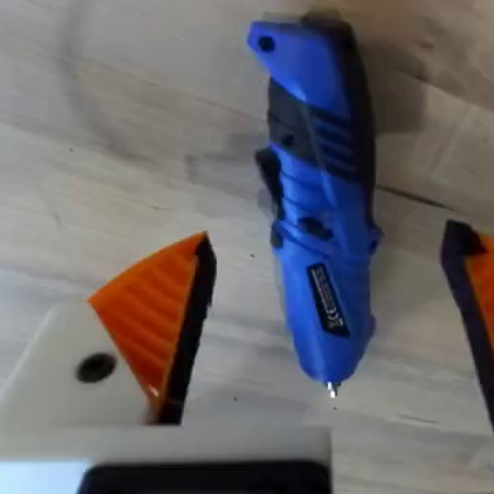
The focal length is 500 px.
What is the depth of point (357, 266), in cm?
26.1
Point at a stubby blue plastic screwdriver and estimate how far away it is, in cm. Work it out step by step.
Pixel: (317, 206)
Edges: (273, 208), (373, 201)
Size in pixels = √((373 − 273)² + (208 − 201)²) = 100 px
True size ≈ 4.9 cm
Distance from the camera = focal length × true size ÷ size in pixels = 500 × 4.9 ÷ 100 = 24.5 cm
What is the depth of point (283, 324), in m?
0.319
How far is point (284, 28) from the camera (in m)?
0.212
